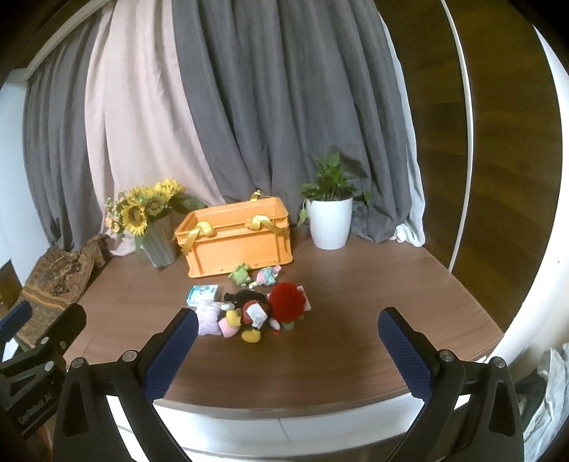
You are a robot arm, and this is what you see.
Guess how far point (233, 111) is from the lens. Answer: About 57.7 centimetres.
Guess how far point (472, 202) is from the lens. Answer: About 35.8 centimetres.
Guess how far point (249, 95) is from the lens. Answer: About 56.3 centimetres.
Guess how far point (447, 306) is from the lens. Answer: About 37.1 centimetres.
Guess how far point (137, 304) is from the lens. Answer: About 47.5 centimetres.
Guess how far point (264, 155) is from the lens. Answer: About 67.7 centimetres.
